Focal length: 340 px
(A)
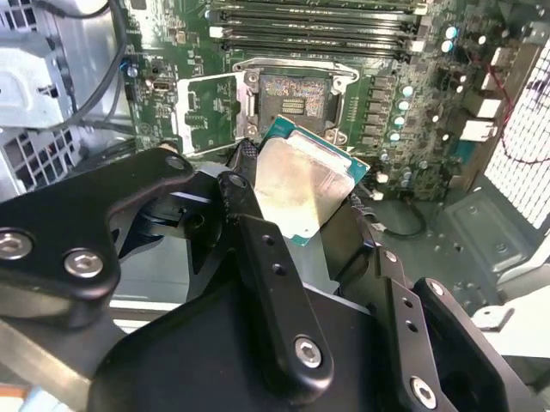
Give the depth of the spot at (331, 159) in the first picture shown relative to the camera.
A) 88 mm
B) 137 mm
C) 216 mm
B
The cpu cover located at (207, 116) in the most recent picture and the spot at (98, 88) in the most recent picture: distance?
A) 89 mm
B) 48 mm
A
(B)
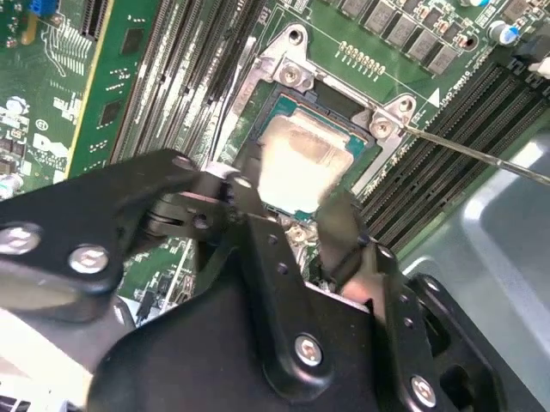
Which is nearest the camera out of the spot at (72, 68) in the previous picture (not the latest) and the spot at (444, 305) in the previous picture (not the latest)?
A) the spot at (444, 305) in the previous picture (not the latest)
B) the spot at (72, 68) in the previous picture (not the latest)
A
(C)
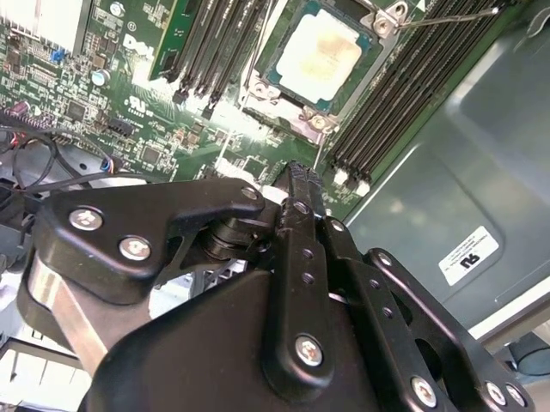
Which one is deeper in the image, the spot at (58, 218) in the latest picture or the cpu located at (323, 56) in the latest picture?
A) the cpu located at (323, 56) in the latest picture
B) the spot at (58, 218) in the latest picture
A
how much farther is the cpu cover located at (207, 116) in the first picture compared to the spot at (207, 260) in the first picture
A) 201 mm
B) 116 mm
A
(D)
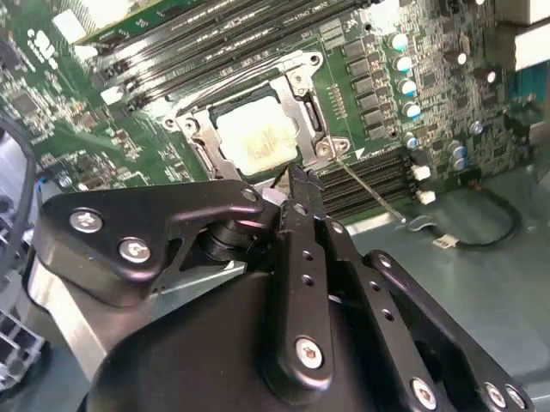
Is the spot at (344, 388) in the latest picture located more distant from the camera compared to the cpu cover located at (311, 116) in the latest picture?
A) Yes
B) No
B
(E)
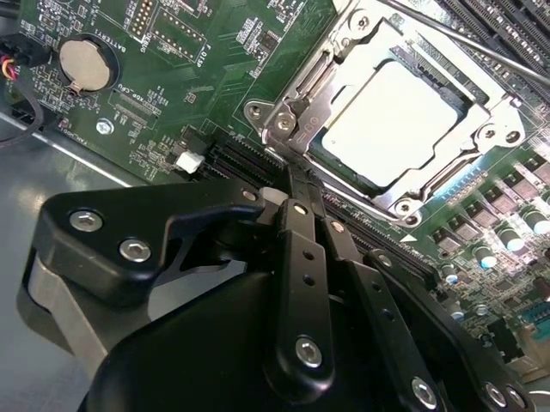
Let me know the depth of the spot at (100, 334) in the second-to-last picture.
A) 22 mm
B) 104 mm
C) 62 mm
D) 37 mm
C
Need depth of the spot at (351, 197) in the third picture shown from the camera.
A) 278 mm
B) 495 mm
A
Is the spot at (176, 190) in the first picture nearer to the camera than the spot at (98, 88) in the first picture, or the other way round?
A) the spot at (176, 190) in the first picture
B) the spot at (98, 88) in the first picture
A
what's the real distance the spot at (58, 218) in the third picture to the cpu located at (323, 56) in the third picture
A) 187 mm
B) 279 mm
A
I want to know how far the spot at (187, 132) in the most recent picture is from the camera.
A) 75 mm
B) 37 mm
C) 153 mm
C
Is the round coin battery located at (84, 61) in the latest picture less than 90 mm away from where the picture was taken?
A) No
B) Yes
A
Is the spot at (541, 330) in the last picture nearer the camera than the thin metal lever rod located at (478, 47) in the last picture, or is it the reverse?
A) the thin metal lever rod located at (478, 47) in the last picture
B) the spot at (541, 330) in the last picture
A
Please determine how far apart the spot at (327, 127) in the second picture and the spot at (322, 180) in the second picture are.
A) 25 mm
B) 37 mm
A
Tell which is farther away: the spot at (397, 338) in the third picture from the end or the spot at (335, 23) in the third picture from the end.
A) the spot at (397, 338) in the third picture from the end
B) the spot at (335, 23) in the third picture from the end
B
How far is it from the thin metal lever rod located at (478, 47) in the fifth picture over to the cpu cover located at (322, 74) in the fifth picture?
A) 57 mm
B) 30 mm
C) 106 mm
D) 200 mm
A
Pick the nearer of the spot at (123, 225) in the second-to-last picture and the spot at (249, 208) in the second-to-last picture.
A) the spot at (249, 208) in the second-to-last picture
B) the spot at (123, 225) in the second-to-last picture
B
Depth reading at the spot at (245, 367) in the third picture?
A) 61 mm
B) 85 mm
A
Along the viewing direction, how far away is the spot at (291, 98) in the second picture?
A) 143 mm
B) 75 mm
A
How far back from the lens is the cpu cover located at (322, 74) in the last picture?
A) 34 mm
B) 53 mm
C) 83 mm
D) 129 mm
D
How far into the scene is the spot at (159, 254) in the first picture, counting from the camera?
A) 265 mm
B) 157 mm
A
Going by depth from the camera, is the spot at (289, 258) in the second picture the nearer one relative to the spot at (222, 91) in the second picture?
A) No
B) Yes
B
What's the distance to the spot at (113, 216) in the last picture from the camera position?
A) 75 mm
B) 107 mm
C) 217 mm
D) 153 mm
A
